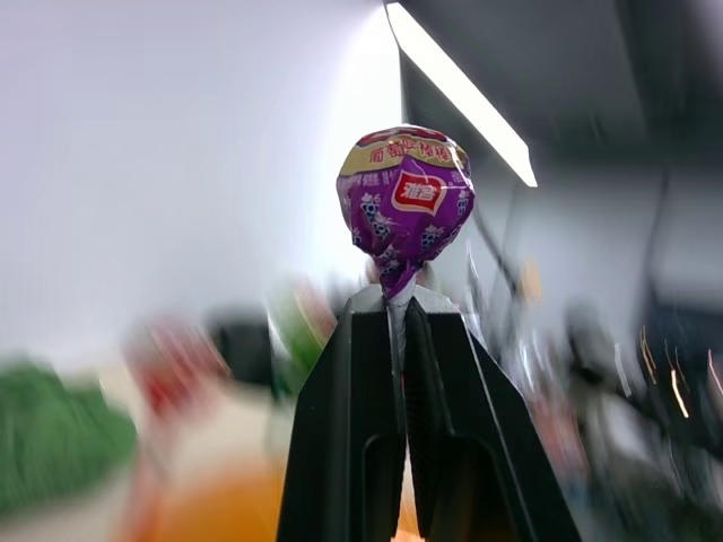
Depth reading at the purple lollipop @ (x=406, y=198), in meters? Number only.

0.08

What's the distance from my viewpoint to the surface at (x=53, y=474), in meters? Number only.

0.40

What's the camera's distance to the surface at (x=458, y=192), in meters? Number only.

0.09

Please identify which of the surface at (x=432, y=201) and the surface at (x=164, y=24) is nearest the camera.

surface at (x=432, y=201)

